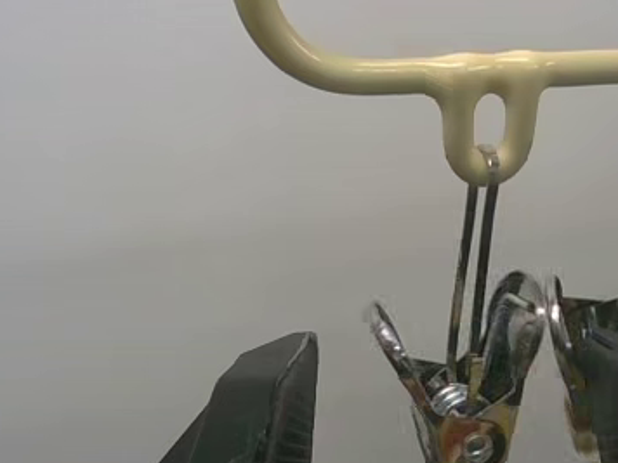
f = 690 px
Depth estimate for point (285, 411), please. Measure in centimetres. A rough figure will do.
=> 8
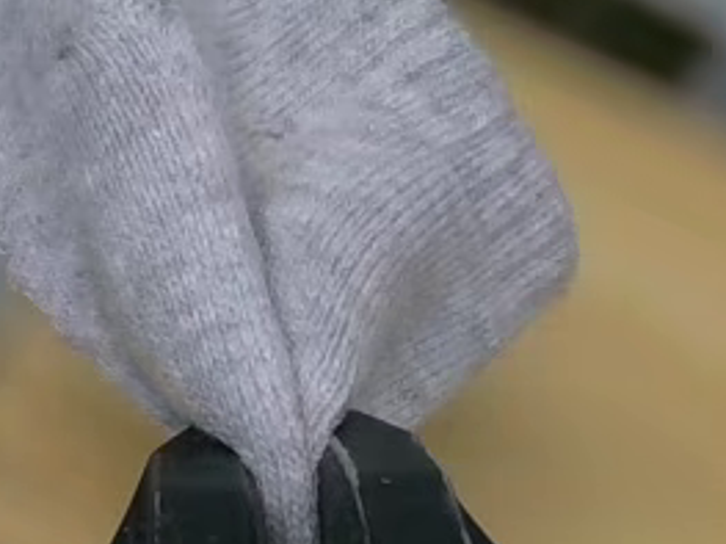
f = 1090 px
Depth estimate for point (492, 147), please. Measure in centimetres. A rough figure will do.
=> 12
